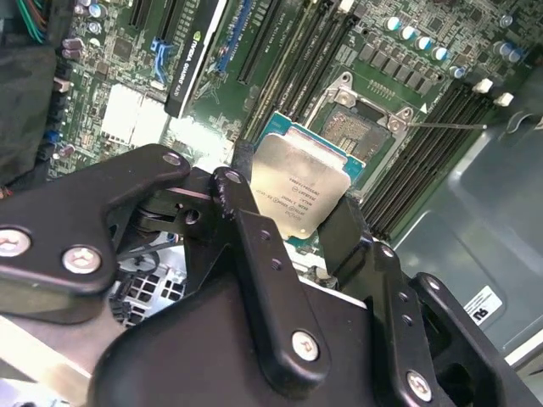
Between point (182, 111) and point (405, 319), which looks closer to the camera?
point (405, 319)

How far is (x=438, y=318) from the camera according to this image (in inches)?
4.07

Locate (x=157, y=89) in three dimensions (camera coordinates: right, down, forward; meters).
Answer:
(-0.086, -0.086, 0.255)

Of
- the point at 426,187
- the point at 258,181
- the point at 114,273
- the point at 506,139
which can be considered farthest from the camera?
the point at 426,187

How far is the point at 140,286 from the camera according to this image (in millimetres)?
331

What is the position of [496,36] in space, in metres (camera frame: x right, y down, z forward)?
(0.161, -0.118, 0.236)

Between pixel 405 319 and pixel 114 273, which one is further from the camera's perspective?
pixel 405 319

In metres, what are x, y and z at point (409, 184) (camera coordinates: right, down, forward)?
(0.119, -0.015, 0.287)

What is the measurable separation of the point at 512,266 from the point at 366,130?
136mm

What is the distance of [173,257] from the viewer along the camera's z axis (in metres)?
0.35

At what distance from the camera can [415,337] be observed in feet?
0.27

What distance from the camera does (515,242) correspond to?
0.21 metres

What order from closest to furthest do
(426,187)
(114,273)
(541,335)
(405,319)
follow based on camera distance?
(114,273)
(405,319)
(541,335)
(426,187)

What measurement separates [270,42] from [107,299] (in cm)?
22.2

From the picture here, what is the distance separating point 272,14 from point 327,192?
15.3 centimetres

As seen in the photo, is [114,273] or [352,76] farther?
[352,76]

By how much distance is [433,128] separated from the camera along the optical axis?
0.27 m

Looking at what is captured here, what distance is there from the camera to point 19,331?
0.178 feet

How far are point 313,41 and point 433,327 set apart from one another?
203mm

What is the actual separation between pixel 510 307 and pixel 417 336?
15.4 cm

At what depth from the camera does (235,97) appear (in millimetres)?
258

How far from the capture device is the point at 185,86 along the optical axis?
0.19 m

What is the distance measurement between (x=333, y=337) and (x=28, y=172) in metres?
0.28
